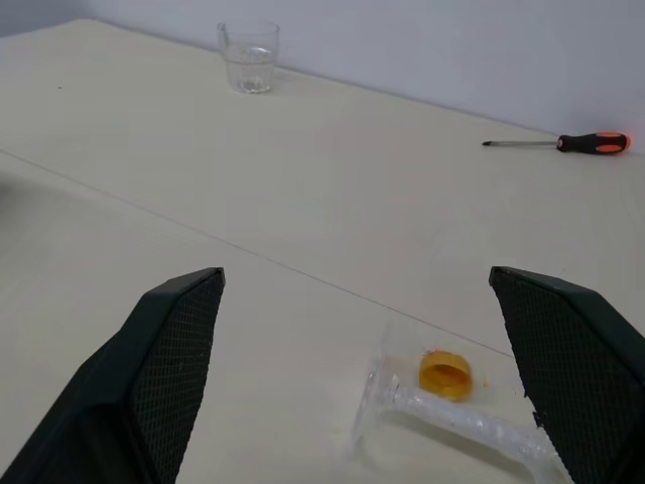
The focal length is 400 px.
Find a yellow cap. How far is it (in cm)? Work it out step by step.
Position in the image: (443, 371)
Endpoints: (419, 365), (471, 383)
Span in the image = sqrt((471 - 419)**2 + (383 - 365)**2) = 55 px
Real span ~ 3.4 cm
Depth = focal length * real span / span in the image = 400 * 3.4 / 55 = 24.7 cm
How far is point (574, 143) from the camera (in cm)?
49.8
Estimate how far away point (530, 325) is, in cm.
8.5
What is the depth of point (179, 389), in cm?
7.2
